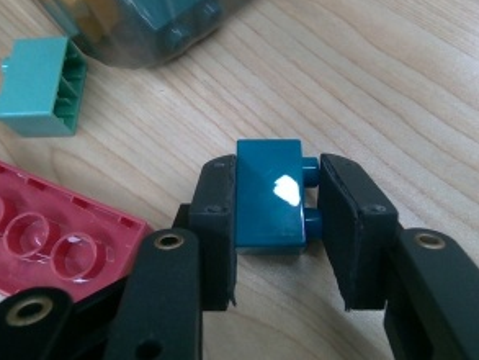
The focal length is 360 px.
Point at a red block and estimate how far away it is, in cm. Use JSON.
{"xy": [8, 228], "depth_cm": 10.0}
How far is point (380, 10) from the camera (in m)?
0.142
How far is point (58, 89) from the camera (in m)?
0.116
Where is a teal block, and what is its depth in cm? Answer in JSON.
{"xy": [36, 103], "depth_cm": 11.3}
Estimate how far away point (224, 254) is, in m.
0.072
